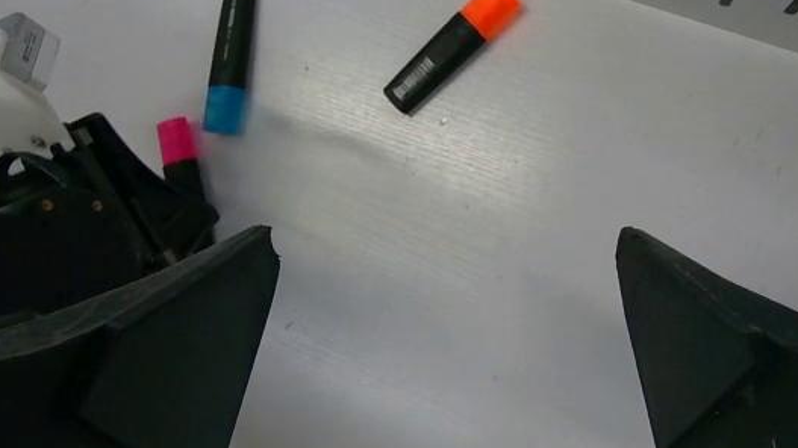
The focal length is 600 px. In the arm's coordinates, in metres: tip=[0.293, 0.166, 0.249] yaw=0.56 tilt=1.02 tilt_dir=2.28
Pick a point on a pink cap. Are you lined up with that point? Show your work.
Pink cap: at (176, 135)
Going straight down, the gripper lands at: (548, 243)
Error right in the picture: about -0.259 m
Error up in the picture: about 0.074 m
Picture right, in the arm's axes = (cos(yaw), sin(yaw)) = (cos(0.56), sin(0.56)) = (0.847, 0.531)
Picture up, in the arm's axes = (-sin(yaw), cos(yaw)) = (-0.531, 0.847)
Move = error right * picture right + error up * picture up = -0.259 * (0.847, 0.531) + 0.074 * (-0.531, 0.847) = (-0.259, -0.075) m
Target = tip + move = (0.293, 0.166) + (-0.259, -0.075) = (0.034, 0.091) m
Distance to move = sqrt((-0.259)^2 + (-0.075)^2) = 0.270 m
Lined up (within 0.02 m)? 0.270 >= 0.02, so no
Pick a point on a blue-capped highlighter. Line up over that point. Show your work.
Blue-capped highlighter: at (236, 18)
Going straight down, the gripper lands at: (548, 243)
Error right in the picture: about -0.217 m
Error up in the picture: about 0.157 m
Picture right, in the arm's axes = (cos(yaw), sin(yaw)) = (cos(0.56), sin(0.56)) = (0.847, 0.531)
Picture up, in the arm's axes = (-sin(yaw), cos(yaw)) = (-0.531, 0.847)
Move = error right * picture right + error up * picture up = -0.217 * (0.847, 0.531) + 0.157 * (-0.531, 0.847) = (-0.267, 0.018) m
Target = tip + move = (0.293, 0.166) + (-0.267, 0.018) = (0.026, 0.184) m
Distance to move = sqrt((-0.267)^2 + 0.018^2) = 0.268 m
Already lined up (within 0.02 m)? 0.268 >= 0.02, so no
